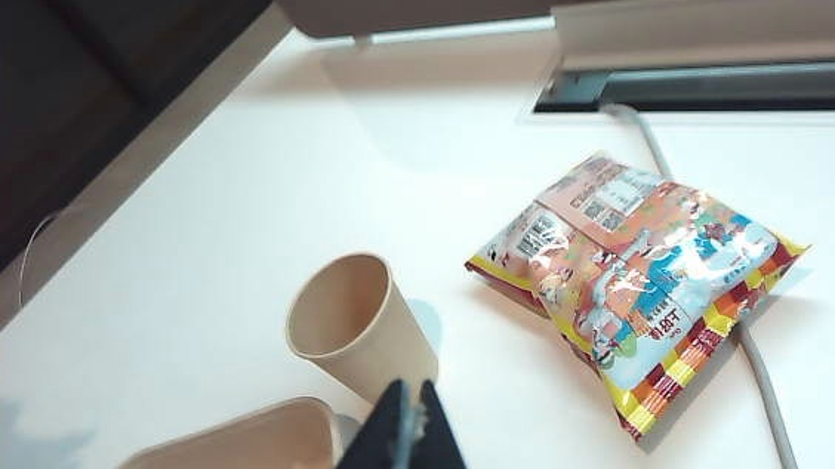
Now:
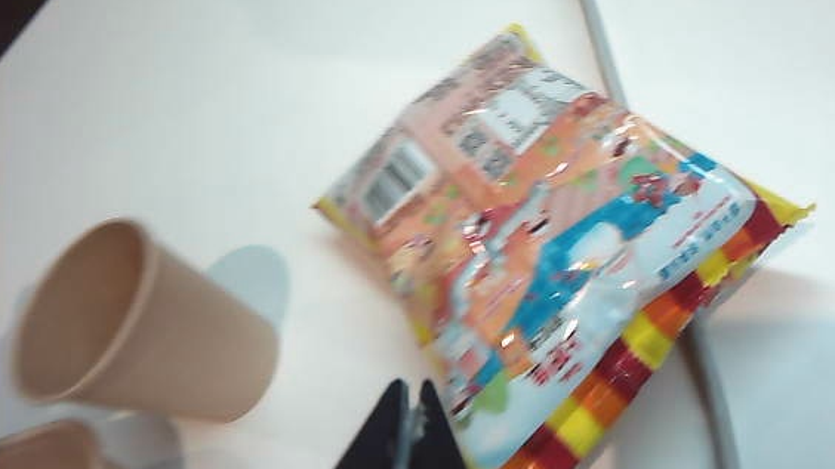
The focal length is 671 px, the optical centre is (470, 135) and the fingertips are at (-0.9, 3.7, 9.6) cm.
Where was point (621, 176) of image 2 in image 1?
[696, 225]
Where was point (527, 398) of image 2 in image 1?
[648, 348]
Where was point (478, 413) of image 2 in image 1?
[617, 358]
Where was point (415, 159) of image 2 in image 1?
[553, 222]
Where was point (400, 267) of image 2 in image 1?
[548, 287]
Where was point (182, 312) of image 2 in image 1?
[397, 318]
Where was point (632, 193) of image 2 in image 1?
[703, 234]
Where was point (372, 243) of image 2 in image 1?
[523, 277]
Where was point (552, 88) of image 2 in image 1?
[645, 178]
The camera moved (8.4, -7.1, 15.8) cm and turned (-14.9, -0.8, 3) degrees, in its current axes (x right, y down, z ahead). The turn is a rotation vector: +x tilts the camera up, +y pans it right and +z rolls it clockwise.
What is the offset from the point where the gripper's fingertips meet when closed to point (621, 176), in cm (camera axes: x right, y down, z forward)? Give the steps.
Same point in image 1: (696, 225)
Lens distortion: small
Corrected for the turn = (696, 225) rotated by (14.9, 0.8, -3) degrees = (707, 37)
Parallax in y = 37 - 176 = -139 px
Pixels from centre = 37 - 135 = -98 px
Depth = (focal length * move down - pixels from centre * move ahead) / parallax = (671 * (-7.1) - (-98) * 15.8) / (-139) = (-4764.1 - (-1548.4)) / (-139) = -3215.7 / (-139) = 23.1 cm
Right of the camera = (x - centre x) * depth / focal length = (621 - 470) * 23.1 / 671 = 5.2 cm
Down from the camera = (y - centre y) * depth / focal length = (176 - 135) * 23.1 / 671 = 1.4 cm
Offset = (right, down, depth) - fingertips = (5.2, 1.4, 23.1) - (-0.9, 3.7, 9.6) = (6.1, -2.3, 13.5) cm
Would closing now pinch that exact spot? no
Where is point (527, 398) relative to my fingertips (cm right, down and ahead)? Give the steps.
Same point in image 1: (648, 348)
Lens distortion: small
Corrected for the turn = (648, 348) rotated by (14.9, 0.8, -3) degrees = (656, 158)
Parallax in y = 158 - 398 = -240 px
Pixels from centre = 158 - 135 = 23 px
Depth = (focal length * move down - pixels from centre * move ahead) / parallax = (671 * (-7.1) - 23 * 15.8) / (-240) = (-4764.1 - 363.4) / (-240) = -5127.5 / (-240) = 21.4 cm
Right of the camera = (x - centre x) * depth / focal length = (527 - 470) * 21.4 / 671 = 1.8 cm
Down from the camera = (y - centre y) * depth / focal length = (398 - 135) * 21.4 / 671 = 8.4 cm
Offset = (right, down, depth) - fingertips = (1.8, 8.4, 21.4) - (-0.9, 3.7, 9.6) = (2.7, 4.7, 11.8) cm
Would closing now pinch that exact spot? no
